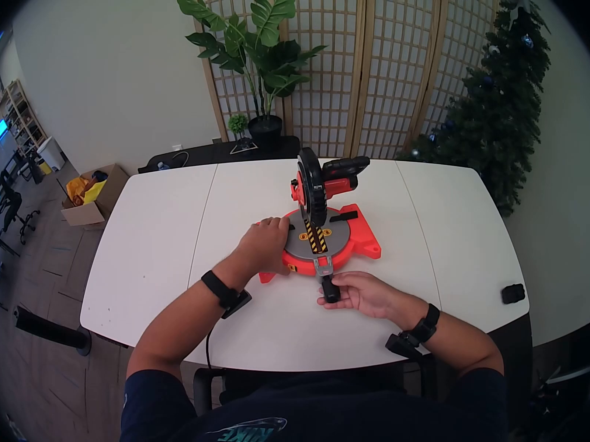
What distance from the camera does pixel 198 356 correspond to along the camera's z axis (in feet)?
1.178

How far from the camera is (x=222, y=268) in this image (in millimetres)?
343

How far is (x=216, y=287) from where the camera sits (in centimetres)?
32.9

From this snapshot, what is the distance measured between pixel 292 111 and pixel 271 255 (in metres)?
1.030

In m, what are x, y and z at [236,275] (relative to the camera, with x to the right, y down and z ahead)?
(-0.093, 0.085, 0.342)

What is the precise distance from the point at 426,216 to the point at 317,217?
404 millimetres

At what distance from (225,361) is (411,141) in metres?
1.461

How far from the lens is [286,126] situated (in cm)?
126.1

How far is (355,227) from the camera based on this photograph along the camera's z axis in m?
0.479

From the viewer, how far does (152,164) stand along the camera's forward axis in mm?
1243

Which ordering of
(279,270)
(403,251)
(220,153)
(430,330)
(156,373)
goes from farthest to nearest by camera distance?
(220,153)
(403,251)
(279,270)
(430,330)
(156,373)

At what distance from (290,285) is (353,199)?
0.950 ft

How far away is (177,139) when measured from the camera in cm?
132.6

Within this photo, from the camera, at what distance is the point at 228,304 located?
1.124 feet

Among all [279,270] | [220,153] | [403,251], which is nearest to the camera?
[279,270]

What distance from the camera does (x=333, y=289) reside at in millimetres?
383

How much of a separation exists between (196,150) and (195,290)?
46.52 inches

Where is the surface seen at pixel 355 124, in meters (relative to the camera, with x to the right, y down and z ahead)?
(0.358, -0.568, 1.215)

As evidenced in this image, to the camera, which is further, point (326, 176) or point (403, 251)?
point (403, 251)

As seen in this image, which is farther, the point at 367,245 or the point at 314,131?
the point at 314,131

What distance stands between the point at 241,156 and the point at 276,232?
0.916 m

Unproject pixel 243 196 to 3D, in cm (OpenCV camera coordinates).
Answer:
(-16.1, -7.6, 69.3)

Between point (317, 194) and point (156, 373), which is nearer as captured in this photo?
point (156, 373)
